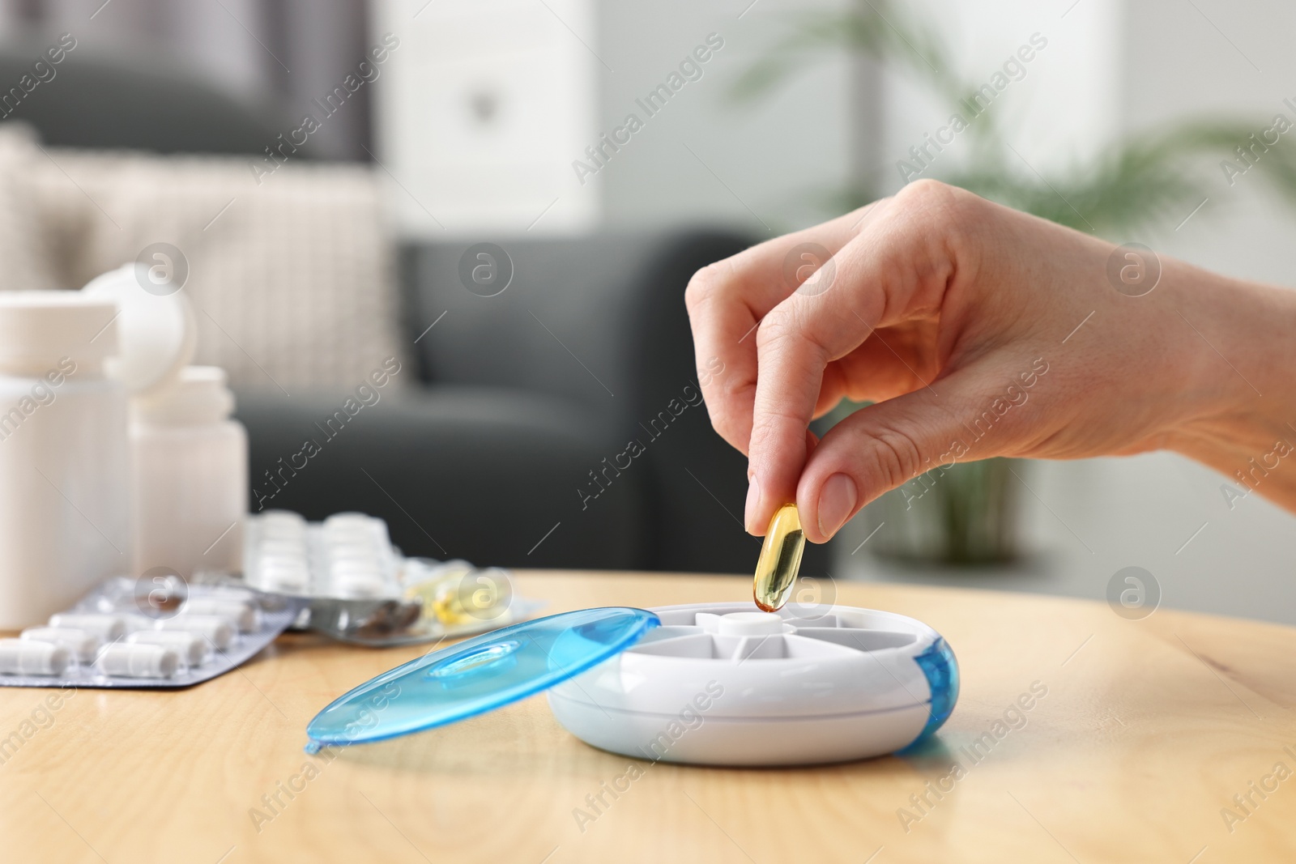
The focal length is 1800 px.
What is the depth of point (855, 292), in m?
0.46
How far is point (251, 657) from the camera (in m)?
0.50
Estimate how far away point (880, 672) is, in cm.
40.4
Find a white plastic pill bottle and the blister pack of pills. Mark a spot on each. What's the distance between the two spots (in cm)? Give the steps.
White plastic pill bottle: pixel (188, 475), depth: about 57.6 cm
Blister pack of pills: pixel (373, 580), depth: about 52.9 cm
Offset across the image: about 7.3 cm
Depth offset = 57.6 - 52.9 = 4.7 cm
Distance = sqrt(offset across the image^2 + depth offset^2) = sqrt(7.3^2 + 4.7^2) = 8.7 cm
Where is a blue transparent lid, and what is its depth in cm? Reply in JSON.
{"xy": [477, 674], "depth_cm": 40.9}
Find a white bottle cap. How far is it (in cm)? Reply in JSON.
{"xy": [146, 328], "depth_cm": 57.6}
